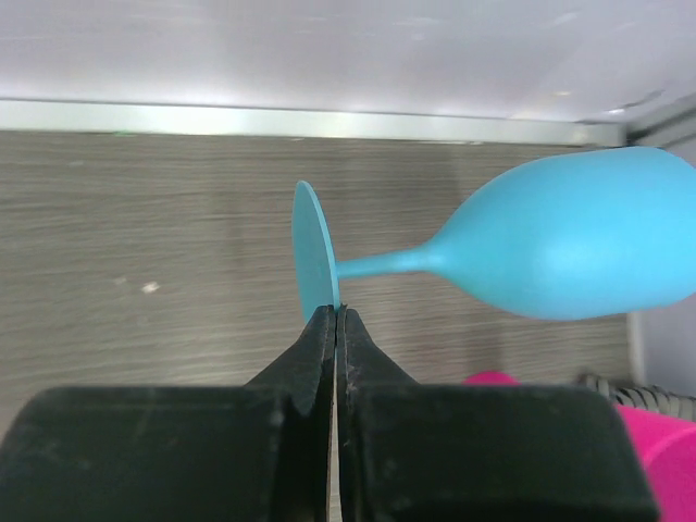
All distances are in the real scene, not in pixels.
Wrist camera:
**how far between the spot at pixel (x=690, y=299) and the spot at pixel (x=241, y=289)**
About 39.2 cm.

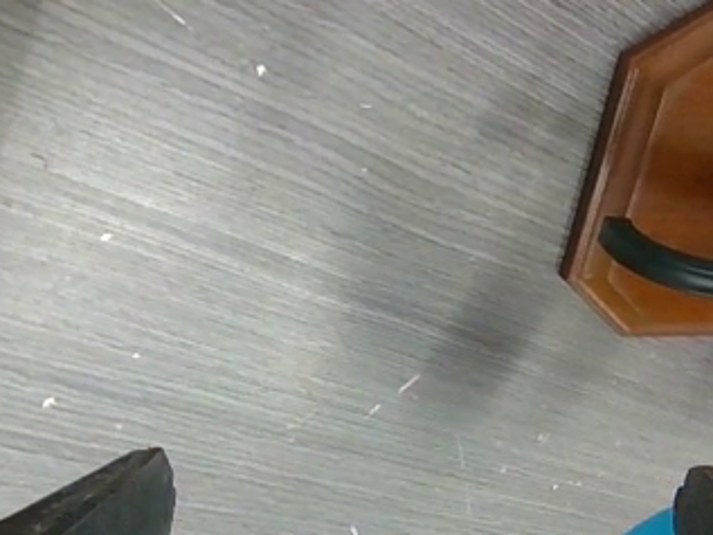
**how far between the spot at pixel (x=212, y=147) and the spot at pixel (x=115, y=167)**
About 3.0 cm.

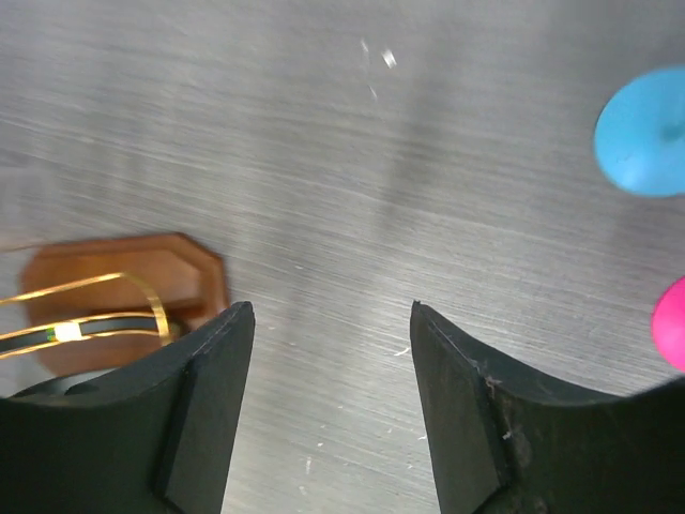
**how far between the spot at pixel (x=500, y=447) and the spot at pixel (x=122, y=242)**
About 35.7 cm.

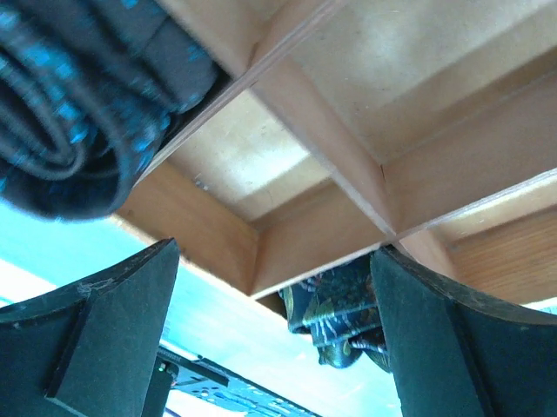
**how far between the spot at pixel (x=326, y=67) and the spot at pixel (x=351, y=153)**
About 3.4 cm.

